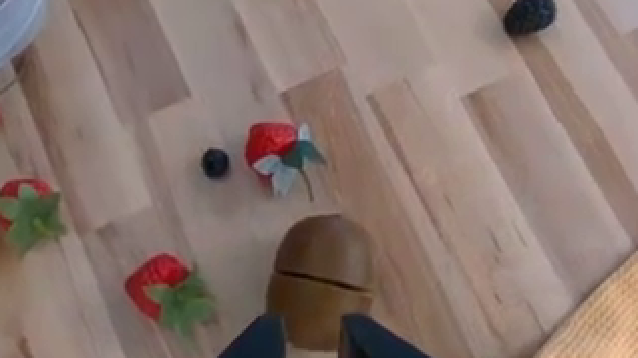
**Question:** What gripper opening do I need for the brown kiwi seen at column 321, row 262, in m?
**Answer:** I'd say 0.049 meters.

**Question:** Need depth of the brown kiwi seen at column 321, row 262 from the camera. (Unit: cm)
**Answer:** It's about 29.9 centimeters away.

